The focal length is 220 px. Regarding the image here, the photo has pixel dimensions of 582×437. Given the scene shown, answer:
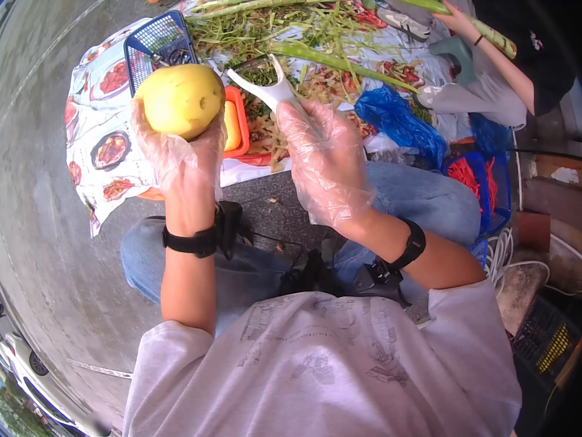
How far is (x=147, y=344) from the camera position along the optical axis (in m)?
0.231

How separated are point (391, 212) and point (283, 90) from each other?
262 millimetres

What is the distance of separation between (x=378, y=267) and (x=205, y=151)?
0.242 metres

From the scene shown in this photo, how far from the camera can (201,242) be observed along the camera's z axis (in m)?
0.249

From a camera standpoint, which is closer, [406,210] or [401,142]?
[406,210]

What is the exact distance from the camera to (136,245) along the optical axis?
0.277 m

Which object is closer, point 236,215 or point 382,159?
point 236,215

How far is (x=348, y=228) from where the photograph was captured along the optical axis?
0.685 feet

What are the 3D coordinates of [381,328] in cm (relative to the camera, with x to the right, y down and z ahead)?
(12.3, 14.4, 25.5)

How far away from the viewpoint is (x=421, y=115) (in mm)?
697

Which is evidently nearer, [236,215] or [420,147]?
[236,215]

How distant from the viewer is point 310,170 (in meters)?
0.186

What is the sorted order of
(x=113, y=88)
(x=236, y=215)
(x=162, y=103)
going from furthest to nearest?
1. (x=113, y=88)
2. (x=236, y=215)
3. (x=162, y=103)

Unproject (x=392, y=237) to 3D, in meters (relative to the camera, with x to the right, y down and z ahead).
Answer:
(0.107, 0.019, 0.217)

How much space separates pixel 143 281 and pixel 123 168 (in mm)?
644

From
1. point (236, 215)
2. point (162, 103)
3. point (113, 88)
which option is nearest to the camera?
point (162, 103)

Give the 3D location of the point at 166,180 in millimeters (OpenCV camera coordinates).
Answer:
(-136, -42, 217)

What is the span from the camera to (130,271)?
0.914 ft

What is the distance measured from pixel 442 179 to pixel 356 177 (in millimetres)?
240

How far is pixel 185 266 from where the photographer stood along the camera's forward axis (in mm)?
250

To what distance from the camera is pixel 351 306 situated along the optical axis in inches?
13.82

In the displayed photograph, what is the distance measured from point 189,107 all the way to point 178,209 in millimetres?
114

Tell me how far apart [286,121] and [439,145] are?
705 millimetres
